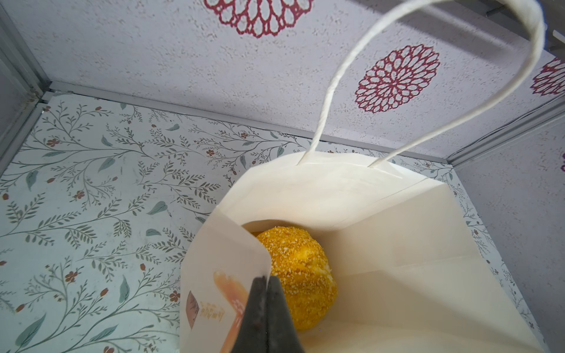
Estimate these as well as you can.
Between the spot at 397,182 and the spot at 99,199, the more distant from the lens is the spot at 99,199.
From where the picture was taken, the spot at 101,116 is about 38.5 cm away.
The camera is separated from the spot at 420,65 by 42.8 cm.
